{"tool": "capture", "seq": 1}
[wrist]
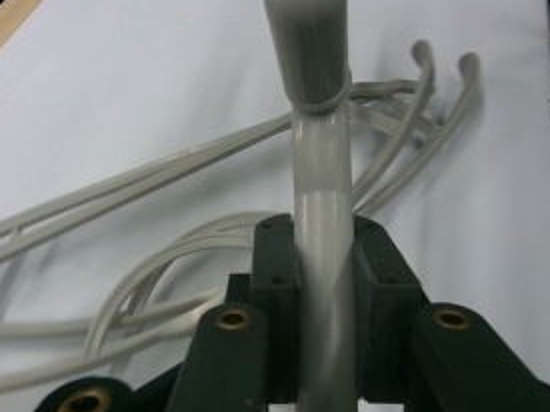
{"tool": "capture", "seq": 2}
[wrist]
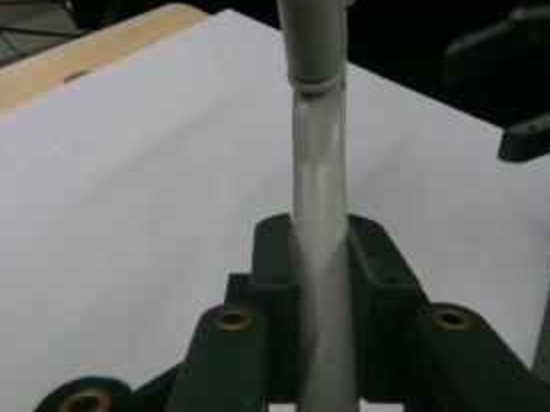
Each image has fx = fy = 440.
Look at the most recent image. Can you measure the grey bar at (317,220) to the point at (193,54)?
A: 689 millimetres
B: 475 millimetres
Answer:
B
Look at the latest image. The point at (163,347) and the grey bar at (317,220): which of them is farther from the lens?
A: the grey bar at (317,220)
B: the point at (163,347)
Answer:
B
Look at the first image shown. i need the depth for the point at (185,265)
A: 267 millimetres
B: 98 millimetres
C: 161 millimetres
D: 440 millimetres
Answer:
A
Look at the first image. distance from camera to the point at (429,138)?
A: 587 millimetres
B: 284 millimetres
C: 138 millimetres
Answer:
B
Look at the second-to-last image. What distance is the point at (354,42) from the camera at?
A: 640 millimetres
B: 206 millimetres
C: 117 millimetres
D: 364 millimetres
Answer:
D
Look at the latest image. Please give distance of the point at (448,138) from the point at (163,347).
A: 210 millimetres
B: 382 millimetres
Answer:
B
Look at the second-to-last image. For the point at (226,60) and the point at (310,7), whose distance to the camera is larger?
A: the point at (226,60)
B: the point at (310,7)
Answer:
A
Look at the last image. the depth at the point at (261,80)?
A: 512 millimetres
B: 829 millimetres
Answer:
A
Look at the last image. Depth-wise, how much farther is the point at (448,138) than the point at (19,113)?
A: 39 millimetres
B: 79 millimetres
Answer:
B
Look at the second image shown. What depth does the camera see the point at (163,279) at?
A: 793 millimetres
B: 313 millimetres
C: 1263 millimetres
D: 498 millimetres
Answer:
B
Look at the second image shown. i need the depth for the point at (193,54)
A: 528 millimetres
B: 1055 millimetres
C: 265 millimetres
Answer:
A
